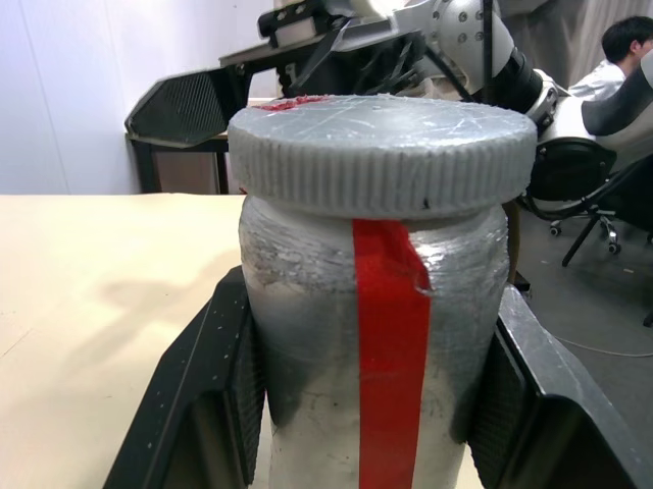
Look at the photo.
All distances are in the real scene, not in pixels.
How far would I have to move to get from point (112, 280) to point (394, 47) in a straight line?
34.4 centimeters
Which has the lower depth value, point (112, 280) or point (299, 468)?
point (299, 468)
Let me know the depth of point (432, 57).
21.0 centimeters
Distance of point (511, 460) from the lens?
6.2 centimeters
